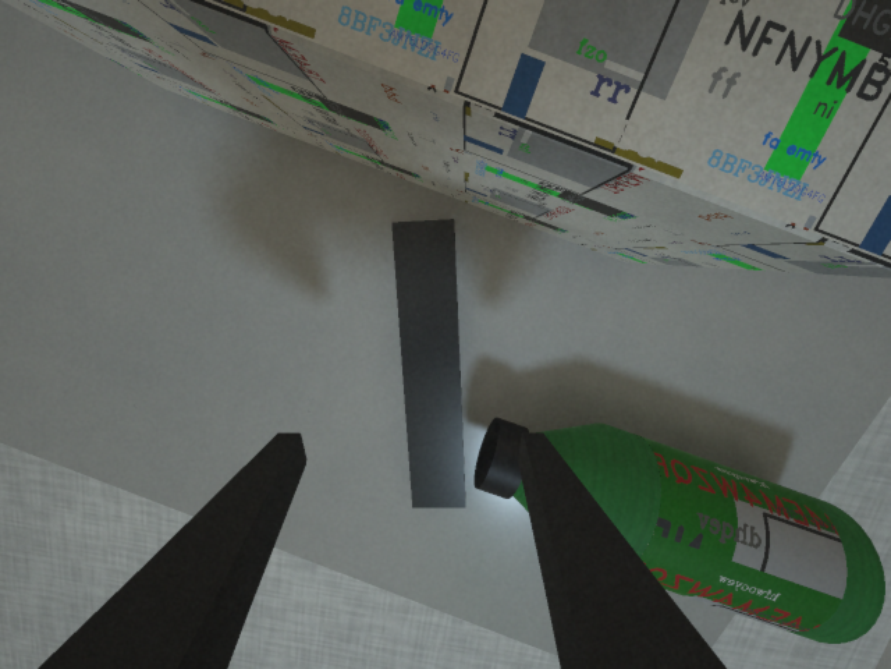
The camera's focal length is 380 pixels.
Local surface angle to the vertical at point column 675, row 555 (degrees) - 90°
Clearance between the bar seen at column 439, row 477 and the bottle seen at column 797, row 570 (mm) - 12 mm
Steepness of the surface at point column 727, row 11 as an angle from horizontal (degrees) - 0°
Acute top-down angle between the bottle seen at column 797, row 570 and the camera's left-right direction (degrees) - 19°
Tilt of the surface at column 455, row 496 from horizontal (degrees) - 0°
